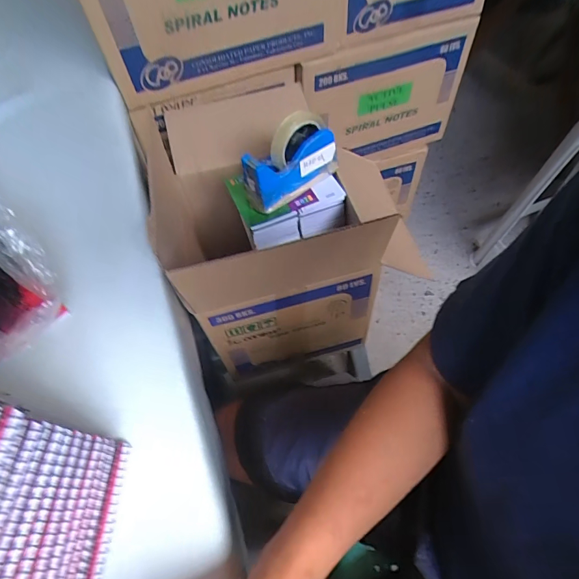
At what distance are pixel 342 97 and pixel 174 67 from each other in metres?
0.351

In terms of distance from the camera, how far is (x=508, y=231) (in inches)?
45.88

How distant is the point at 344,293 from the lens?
23.60 inches

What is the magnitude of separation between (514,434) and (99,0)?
721 mm

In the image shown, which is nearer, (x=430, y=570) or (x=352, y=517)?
(x=352, y=517)

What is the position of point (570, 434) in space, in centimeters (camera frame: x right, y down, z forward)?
(14.9, 7.7, 20.7)

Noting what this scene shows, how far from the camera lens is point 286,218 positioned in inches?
25.22

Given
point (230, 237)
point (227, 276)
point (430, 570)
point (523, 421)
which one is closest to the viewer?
point (523, 421)

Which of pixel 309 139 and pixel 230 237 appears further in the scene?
pixel 230 237

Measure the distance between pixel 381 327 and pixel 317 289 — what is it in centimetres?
72.2

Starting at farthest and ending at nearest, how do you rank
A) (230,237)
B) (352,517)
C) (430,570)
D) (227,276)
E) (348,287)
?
1. (230,237)
2. (348,287)
3. (227,276)
4. (430,570)
5. (352,517)

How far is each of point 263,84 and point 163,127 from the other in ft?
0.700

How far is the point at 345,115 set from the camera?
34.07 inches

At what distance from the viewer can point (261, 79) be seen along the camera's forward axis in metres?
0.739

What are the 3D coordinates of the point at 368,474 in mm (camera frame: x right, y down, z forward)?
(57, 134, 283)

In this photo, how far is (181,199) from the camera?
0.760 metres

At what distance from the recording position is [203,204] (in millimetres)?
786

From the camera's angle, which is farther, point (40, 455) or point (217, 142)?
point (217, 142)

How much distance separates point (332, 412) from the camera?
500 mm

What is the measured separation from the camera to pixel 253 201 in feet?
2.087

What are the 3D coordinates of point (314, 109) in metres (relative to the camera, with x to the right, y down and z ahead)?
(0.055, -0.395, 0.855)

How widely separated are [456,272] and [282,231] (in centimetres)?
89.7

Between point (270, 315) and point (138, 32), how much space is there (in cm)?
50.6
